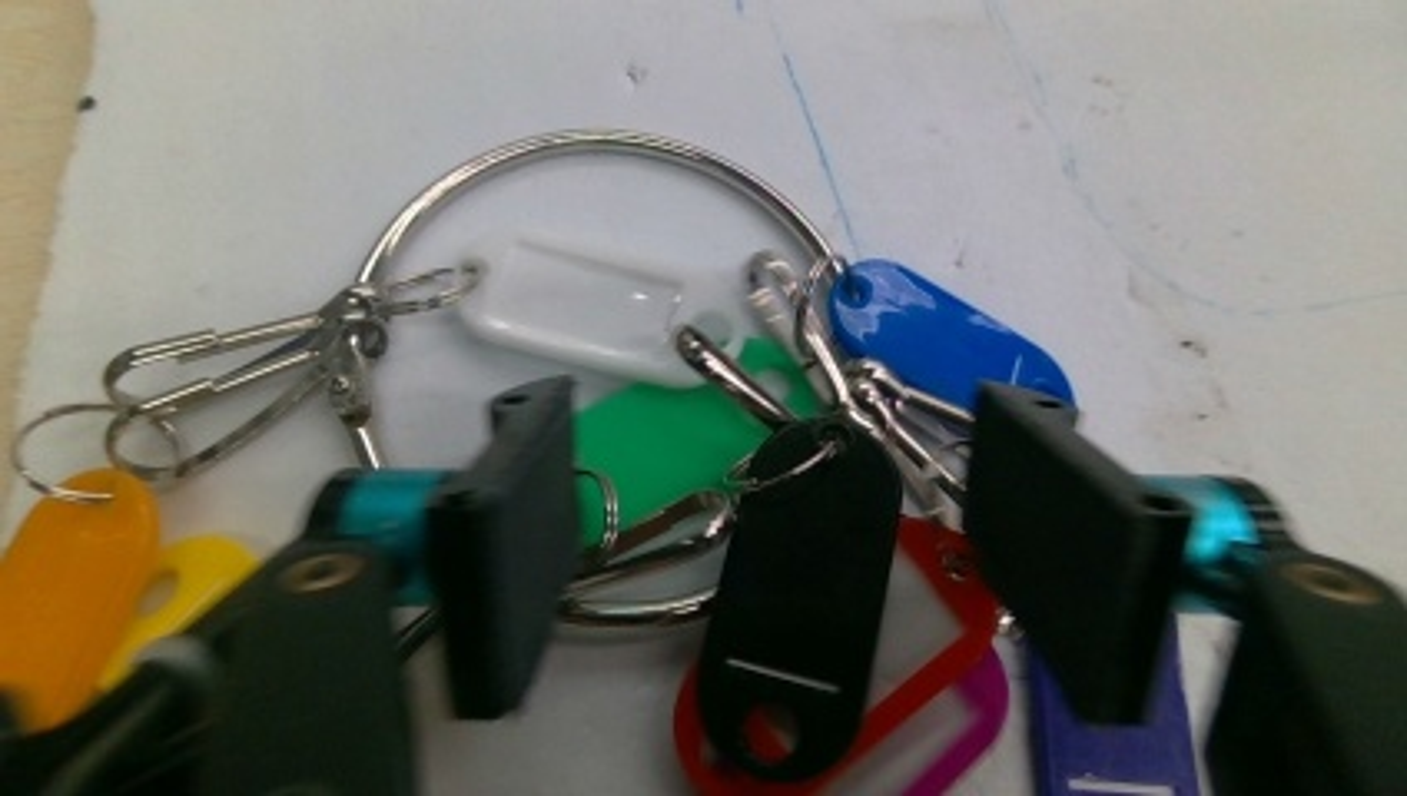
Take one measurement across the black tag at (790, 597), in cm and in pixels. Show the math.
Physical span ≈ 2.1 cm
Edge pixels: (717, 584), (880, 614)
Span in pixels = √((880 − 717)² + (614 − 584)²) = 166 px
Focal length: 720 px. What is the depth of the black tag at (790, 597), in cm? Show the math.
Depth = focal length × physical span ÷ span in pixels = 720 × 2.1 ÷ 166 = 9.1 cm
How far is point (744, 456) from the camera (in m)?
0.11
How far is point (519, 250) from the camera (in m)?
0.12
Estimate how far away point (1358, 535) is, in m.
0.13
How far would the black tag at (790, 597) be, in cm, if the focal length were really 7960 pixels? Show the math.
Depth = focal length × physical span ÷ span in pixels = 7960 × 2.1 ÷ 166 = 100.7 cm
